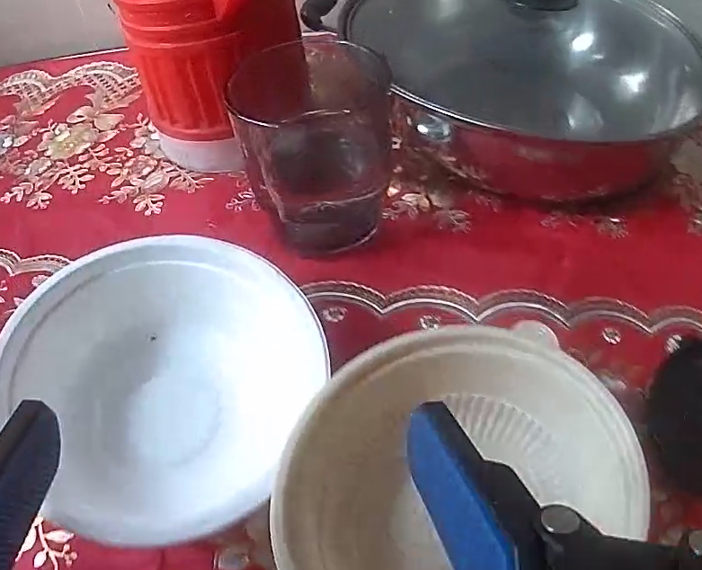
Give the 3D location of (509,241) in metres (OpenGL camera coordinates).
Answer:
(0.095, 0.025, -0.321)

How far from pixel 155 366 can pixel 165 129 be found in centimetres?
18.4

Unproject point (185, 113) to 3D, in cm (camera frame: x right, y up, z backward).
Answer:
(-10.8, 11.5, -34.6)

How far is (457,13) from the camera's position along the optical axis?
380mm

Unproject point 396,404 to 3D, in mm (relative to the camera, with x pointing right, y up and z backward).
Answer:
(21, -50, -233)

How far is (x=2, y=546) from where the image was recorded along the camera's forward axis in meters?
0.074

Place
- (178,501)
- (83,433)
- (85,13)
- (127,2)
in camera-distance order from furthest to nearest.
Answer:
1. (85,13)
2. (127,2)
3. (83,433)
4. (178,501)

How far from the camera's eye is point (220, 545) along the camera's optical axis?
0.222 metres

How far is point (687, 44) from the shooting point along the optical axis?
315 millimetres

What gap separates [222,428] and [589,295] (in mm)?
209

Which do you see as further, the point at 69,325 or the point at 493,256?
the point at 493,256

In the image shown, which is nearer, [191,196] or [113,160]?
[191,196]

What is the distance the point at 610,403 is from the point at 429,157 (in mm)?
221

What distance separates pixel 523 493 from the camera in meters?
0.091

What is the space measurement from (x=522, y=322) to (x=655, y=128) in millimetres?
181

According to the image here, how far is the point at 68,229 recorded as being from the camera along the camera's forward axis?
35.4 centimetres

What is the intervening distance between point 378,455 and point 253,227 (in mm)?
171

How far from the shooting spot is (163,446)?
0.825ft

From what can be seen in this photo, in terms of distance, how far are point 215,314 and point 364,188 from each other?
0.100m

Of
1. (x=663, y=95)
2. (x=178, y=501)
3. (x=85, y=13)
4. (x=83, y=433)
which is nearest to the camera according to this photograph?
(x=178, y=501)

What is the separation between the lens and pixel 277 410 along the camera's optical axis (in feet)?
0.760

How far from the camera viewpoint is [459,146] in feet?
1.016

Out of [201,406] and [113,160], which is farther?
[113,160]
